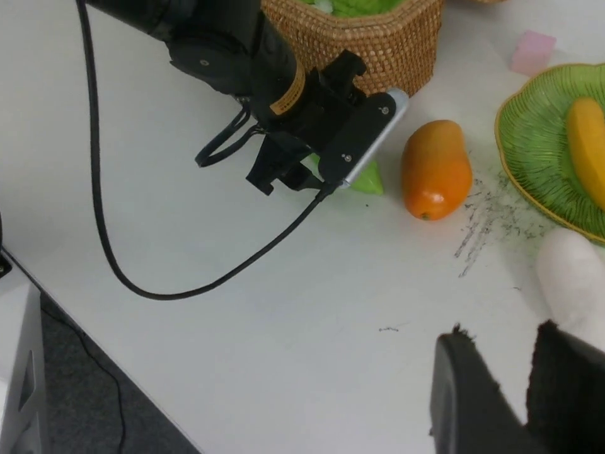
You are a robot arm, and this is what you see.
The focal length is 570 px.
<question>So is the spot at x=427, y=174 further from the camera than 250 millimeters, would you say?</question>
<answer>Yep.</answer>
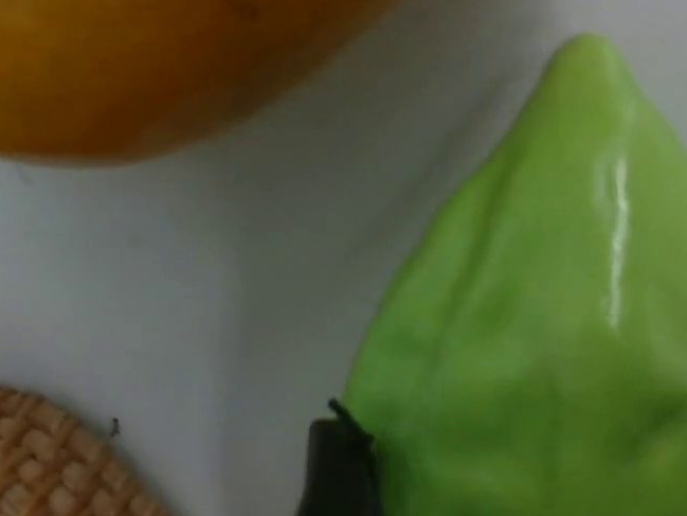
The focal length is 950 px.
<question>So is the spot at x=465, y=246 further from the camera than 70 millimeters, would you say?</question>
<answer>Yep.</answer>
